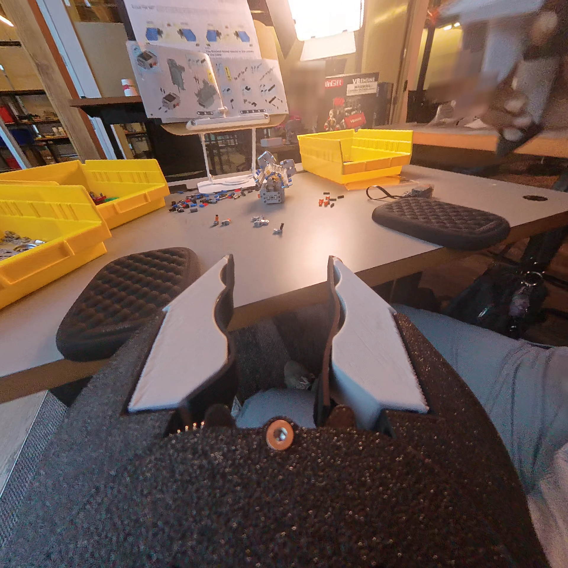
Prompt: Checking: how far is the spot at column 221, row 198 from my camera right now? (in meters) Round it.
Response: ~0.60 m.

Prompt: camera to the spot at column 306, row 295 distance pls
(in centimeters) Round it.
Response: ~28 cm.

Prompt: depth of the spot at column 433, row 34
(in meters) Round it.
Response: ~1.80 m.

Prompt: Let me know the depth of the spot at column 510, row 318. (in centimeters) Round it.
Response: ~68 cm.

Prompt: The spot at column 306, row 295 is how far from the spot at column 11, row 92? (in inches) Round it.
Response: ~265 in.

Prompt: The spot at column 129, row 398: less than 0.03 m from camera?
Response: No.

